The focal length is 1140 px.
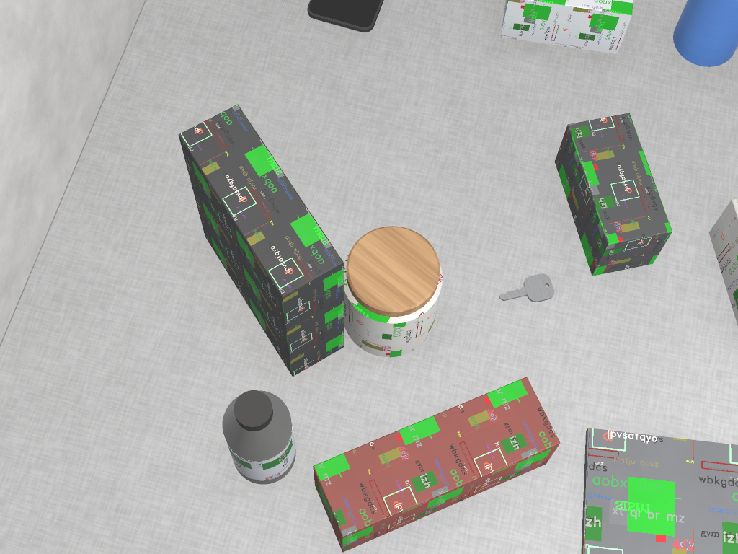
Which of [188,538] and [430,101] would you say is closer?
[188,538]

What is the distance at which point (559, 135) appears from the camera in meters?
1.16

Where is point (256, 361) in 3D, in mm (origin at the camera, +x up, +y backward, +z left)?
(-78, -1058, 104)

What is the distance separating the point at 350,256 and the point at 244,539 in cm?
26.4

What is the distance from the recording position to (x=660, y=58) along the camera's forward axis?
1199mm

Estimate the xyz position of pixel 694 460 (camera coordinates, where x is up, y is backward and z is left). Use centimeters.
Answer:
(-16.4, -101.8, -29.0)

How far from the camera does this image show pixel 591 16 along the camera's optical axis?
3.767ft

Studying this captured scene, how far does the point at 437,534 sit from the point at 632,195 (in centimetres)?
35.6

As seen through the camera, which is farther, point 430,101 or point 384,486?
point 430,101

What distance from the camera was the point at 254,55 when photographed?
3.904 feet

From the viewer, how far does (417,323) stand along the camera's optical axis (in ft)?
3.25

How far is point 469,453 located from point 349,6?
0.51 metres

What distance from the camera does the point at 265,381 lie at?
105.0 cm

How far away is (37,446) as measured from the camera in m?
1.02

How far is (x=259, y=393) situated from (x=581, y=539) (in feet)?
1.05

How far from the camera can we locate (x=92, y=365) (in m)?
1.05

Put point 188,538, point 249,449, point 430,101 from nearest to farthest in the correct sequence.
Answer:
point 249,449 → point 188,538 → point 430,101
